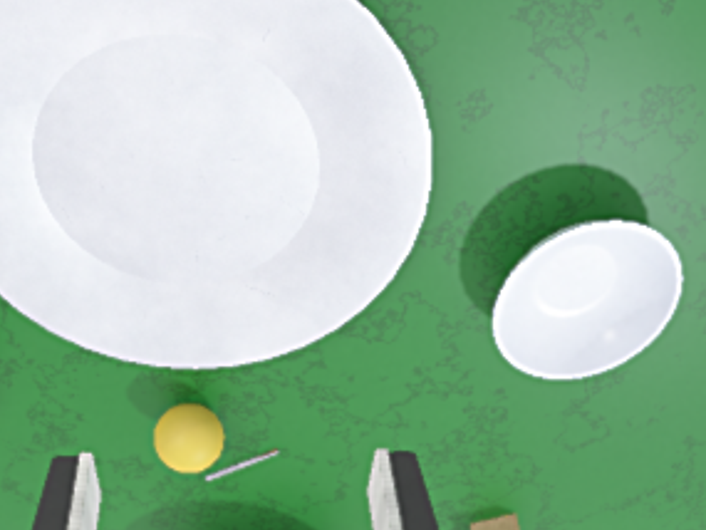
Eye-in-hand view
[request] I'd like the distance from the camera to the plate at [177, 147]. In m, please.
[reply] Close to 0.348 m.
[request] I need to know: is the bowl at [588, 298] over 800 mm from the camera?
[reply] no
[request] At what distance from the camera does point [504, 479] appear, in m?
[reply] Close to 0.536 m.
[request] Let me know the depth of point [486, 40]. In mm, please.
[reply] That's 332 mm.
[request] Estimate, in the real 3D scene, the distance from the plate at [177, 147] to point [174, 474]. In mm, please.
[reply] About 262 mm.
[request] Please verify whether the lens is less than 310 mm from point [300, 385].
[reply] no
